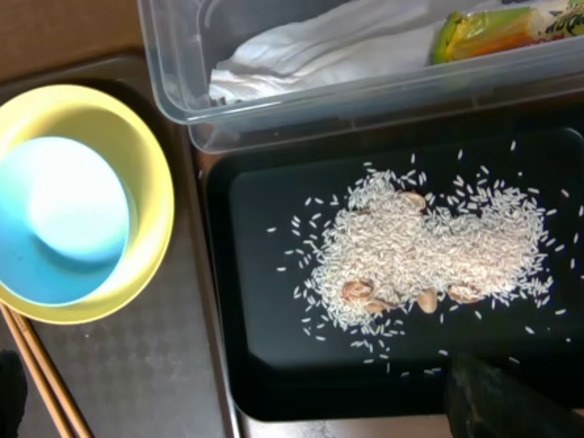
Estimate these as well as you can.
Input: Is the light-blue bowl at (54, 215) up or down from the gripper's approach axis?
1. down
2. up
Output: 1
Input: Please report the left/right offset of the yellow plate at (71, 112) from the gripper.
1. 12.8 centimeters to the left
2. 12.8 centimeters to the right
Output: 1
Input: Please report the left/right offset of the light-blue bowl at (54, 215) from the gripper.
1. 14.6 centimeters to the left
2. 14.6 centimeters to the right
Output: 1
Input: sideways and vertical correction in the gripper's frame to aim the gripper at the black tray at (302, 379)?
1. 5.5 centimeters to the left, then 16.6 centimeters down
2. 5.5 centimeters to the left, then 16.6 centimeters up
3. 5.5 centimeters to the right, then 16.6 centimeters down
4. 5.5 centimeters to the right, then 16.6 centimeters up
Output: 3
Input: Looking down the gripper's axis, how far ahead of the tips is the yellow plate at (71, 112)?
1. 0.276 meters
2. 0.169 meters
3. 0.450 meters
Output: 1
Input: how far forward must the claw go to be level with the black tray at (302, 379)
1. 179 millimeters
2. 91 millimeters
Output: 1
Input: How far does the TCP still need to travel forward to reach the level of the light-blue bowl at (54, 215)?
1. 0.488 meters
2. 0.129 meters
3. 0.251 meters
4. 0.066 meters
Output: 3
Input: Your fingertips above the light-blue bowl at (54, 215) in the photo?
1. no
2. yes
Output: 1
